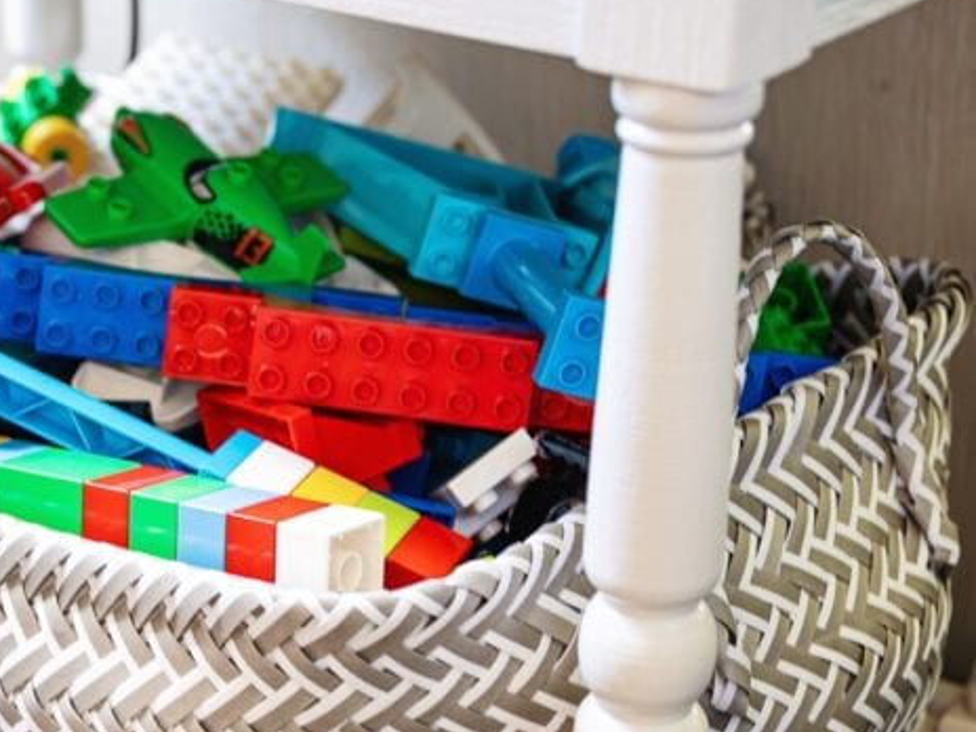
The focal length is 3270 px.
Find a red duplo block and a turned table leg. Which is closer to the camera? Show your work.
Red duplo block: pixel (394, 367), depth ≈ 130.1 cm
Turned table leg: pixel (648, 672), depth ≈ 110.3 cm
Compare the depths: 110.3 < 130.1
Closer: turned table leg
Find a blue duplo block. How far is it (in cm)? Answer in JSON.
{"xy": [32, 398], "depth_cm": 133.1}
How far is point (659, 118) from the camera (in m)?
1.033
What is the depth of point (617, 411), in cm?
108.0
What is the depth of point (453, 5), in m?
1.057
